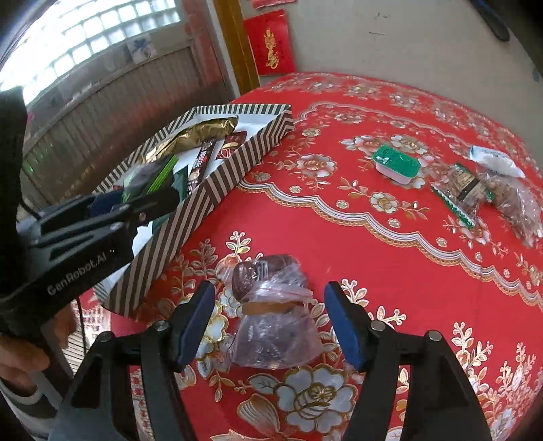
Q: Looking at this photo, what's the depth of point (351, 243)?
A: 15.9 cm
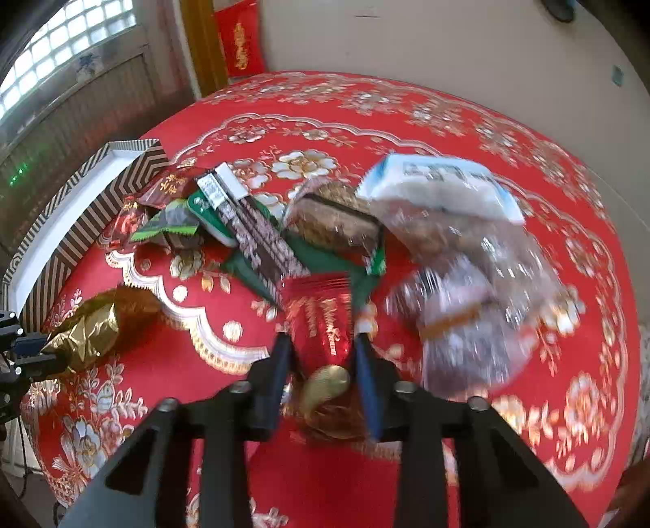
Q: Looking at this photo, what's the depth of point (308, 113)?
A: 29.0 cm
